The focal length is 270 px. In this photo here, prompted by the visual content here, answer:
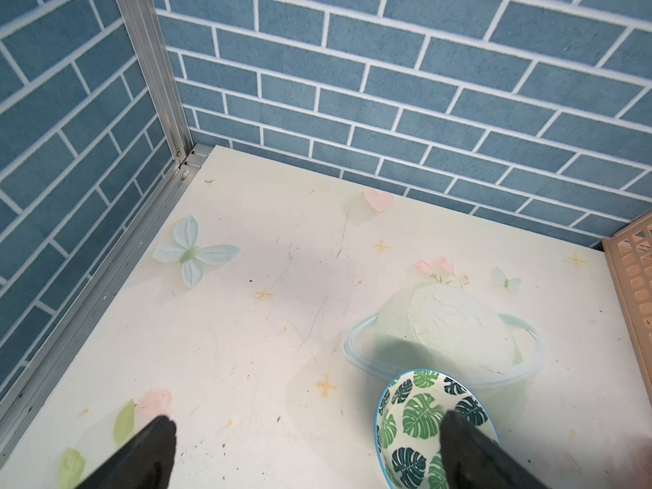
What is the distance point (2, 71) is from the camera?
0.797ft

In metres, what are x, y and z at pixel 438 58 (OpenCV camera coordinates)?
(0.141, -0.220, 0.369)

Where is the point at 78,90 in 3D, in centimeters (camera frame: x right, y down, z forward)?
(-30.0, -17.5, 32.0)

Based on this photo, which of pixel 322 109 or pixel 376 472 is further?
pixel 322 109

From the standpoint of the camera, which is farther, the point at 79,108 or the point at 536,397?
the point at 536,397

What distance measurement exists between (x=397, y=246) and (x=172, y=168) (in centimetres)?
42.8

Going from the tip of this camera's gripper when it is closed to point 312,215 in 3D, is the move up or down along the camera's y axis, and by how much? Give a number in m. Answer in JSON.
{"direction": "up", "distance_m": 0.097}

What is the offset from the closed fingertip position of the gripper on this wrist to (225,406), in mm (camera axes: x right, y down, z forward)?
(-103, 111, 192)

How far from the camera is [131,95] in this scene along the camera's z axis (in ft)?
1.309

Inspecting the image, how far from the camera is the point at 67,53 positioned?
299 millimetres

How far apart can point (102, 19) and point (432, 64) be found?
42.1 centimetres

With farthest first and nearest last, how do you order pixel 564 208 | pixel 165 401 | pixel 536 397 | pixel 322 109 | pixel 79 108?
1. pixel 564 208
2. pixel 322 109
3. pixel 536 397
4. pixel 79 108
5. pixel 165 401

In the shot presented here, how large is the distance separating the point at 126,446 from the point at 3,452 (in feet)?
1.134

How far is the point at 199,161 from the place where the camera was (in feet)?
1.637

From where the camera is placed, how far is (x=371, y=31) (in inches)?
14.24

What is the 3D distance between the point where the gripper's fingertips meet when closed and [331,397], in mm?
243

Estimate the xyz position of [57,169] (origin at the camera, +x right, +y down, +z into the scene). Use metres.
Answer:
(-0.322, -0.084, 0.310)

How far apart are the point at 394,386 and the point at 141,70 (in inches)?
21.20

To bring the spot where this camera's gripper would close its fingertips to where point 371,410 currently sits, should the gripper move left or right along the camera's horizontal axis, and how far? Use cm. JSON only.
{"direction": "right", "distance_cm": 5.7}

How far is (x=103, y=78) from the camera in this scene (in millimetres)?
350

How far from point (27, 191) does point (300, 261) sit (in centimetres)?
32.1

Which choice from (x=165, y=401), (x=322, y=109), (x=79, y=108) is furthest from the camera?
(x=322, y=109)

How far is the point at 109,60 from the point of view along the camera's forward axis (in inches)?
13.94

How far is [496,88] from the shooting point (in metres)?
0.381

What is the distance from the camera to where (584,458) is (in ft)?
1.065

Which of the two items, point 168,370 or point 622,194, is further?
point 622,194

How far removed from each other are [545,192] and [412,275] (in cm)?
25.9
